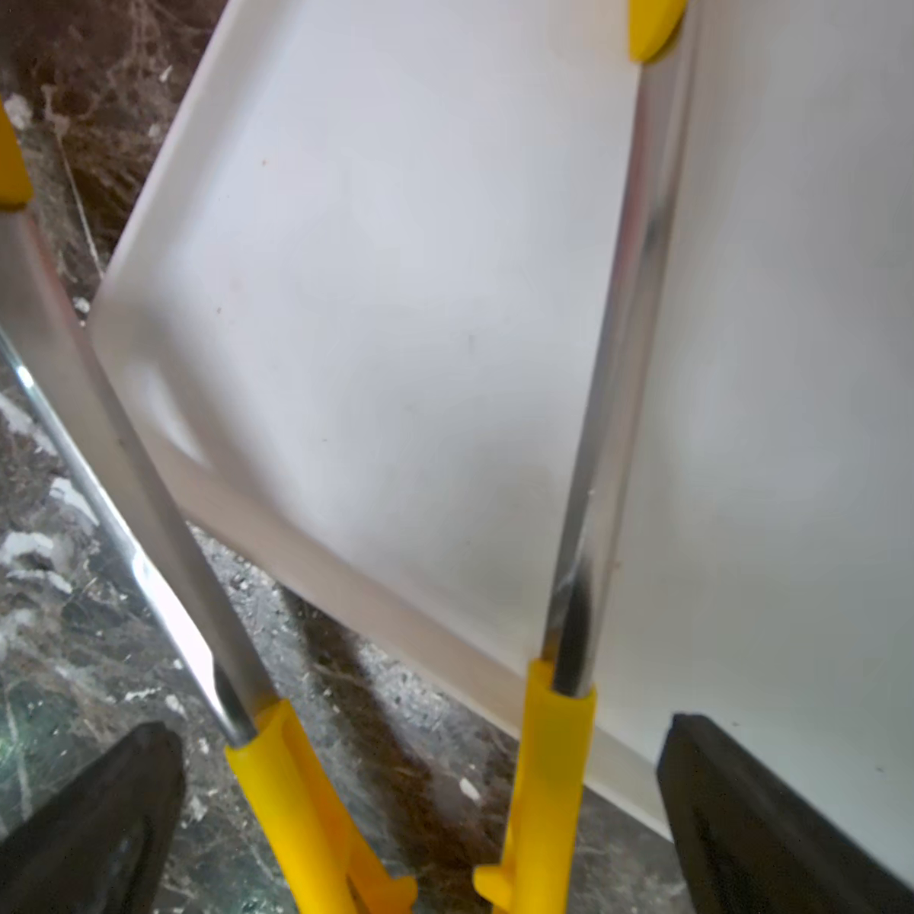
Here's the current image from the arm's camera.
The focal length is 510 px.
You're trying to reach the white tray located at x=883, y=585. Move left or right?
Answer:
The white tray located at x=883, y=585? right.
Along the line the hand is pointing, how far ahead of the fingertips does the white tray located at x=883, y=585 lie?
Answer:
The white tray located at x=883, y=585: 41 mm.
